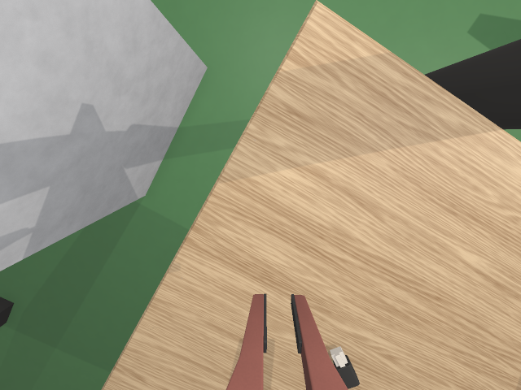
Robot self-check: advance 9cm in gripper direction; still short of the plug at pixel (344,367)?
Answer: no
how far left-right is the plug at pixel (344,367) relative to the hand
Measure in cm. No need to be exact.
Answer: right by 7cm
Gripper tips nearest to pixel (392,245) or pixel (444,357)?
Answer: pixel (392,245)
